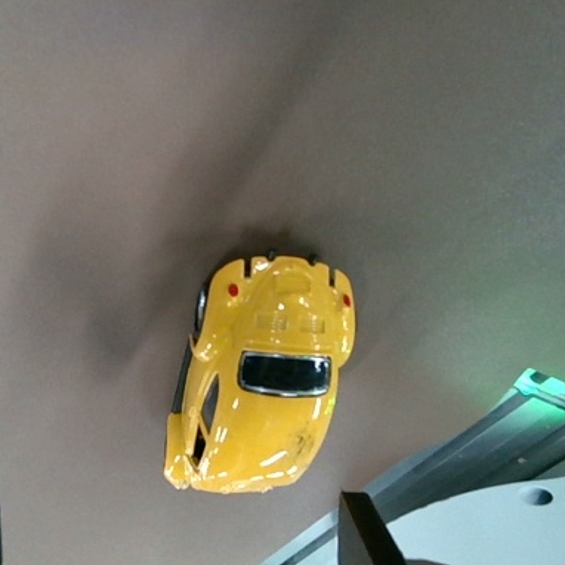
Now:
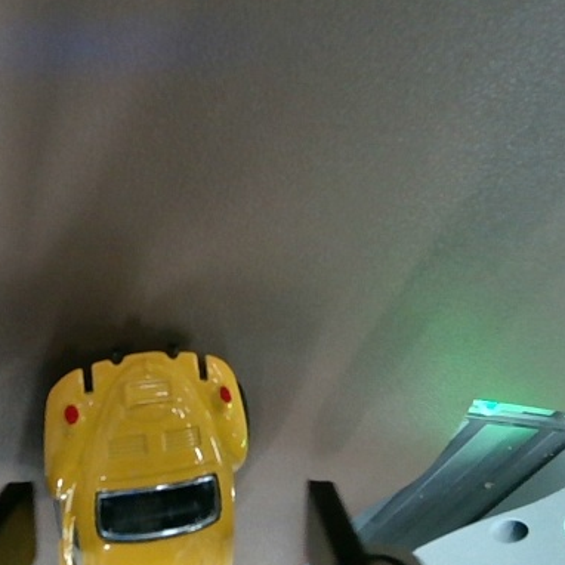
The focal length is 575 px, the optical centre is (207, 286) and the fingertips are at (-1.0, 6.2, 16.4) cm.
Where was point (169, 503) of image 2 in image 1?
[294, 371]
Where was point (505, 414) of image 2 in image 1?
[549, 392]
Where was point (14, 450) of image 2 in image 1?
[164, 324]
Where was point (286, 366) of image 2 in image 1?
[386, 297]
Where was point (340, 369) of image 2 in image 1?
[427, 310]
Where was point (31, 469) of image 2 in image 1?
[173, 344]
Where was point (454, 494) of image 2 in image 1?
[490, 462]
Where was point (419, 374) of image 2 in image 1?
[488, 331]
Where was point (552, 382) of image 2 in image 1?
out of view
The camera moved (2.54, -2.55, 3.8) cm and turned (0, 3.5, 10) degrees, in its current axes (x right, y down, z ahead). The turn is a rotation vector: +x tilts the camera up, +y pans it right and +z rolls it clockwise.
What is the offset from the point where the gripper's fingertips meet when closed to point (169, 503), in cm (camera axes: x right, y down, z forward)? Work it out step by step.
Match in image 1: (294, 371)
Lens distortion: small
With the camera's turn undone = (294, 371) rotated by (0, -3.5, -10) degrees = (272, 357)
Shift in y = 357 - 503 = -146 px
Pixels from centre = 357 - 286 = 71 px
Depth = (focal length * move down - pixels from centre * move ahead) / shift = (575 * (-2.55) - 71 * 3.8) / (-146) = (-1466.25 - 269.8) / (-146) = -1736.05 / (-146) = 11.9 cm
Right of the camera = (x - centre x) * depth / focal length = (169 - 207) * 11.9 / 575 = -0.8 cm
Down from the camera = (y - centre y) * depth / focal length = (503 - 286) * 11.9 / 575 = 4.5 cm
From the fingertips = (right, down, depth) - fingertips = (-0.8, 4.5, 11.9) - (-1.0, 6.2, 16.4) = (0.2, -1.7, -4.5) cm
Would closing now pinch that exact spot? no
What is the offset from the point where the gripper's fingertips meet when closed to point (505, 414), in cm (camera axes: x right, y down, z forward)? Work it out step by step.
Match in image 1: (549, 392)
Lens distortion: small
With the camera's turn undone = (549, 392) rotated by (0, -3.5, -10) degrees = (516, 332)
Shift in y = 332 - 414 = -82 px
Pixels from centre = 332 - 286 = 46 px
Depth = (focal length * move down - pixels from centre * move ahead) / shift = (575 * (-2.55) - 46 * 3.8) / (-82) = (-1466.25 - 174.8) / (-82) = -1641.05 / (-82) = 20.0 cm
Right of the camera = (x - centre x) * depth / focal length = (505 - 207) * 20.0 / 575 = 10.4 cm
Down from the camera = (y - centre y) * depth / focal length = (414 - 286) * 20.0 / 575 = 4.5 cm
From the fingertips = (right, down, depth) - fingertips = (10.4, 4.5, 20.0) - (-1.0, 6.2, 16.4) = (11.4, -1.7, 3.6) cm
Would closing now pinch that exact spot? no
